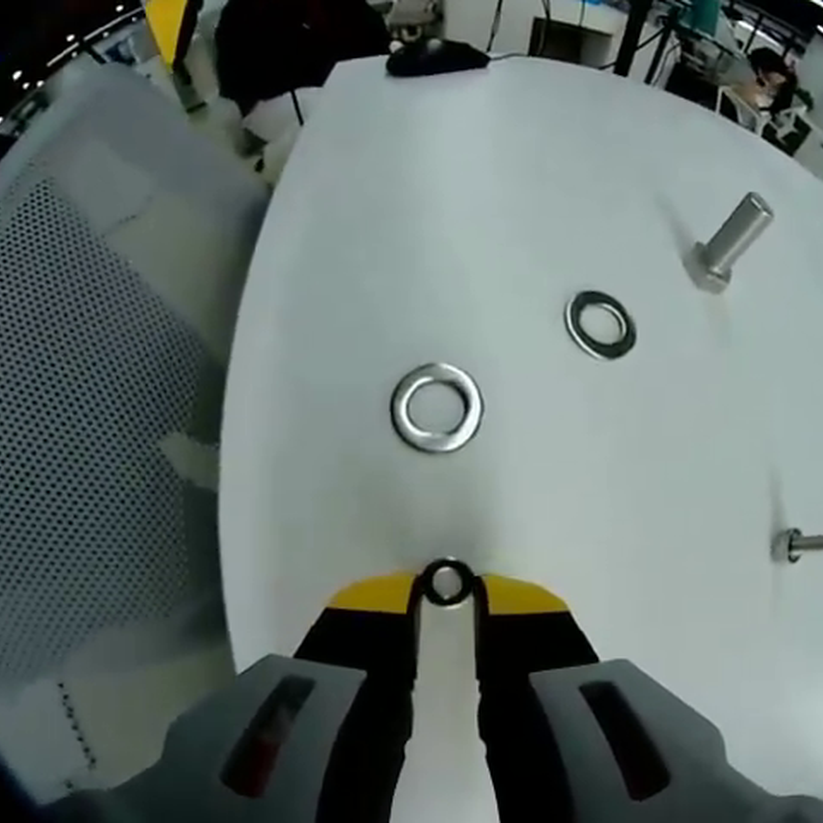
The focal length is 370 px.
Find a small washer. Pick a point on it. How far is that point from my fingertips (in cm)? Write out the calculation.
Where the fingertips would meet: pixel (443, 586), depth ≈ 12.5 cm
Small washer: pixel (438, 372), depth ≈ 14.1 cm
Ahead = object depth - fingertip depth = 14.1 - 12.5 = 1.6 cm
Right of the fingertips ≈ -0.2 cm
Down from the fingertips ≈ -8.0 cm
Straight-line distance = √(ahead² + right² + down²) = √(1.6² + (-0.2)² + (-8.0)²) = 8.2 cm
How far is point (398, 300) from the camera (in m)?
0.15
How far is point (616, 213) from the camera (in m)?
0.17
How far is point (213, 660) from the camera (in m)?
0.12
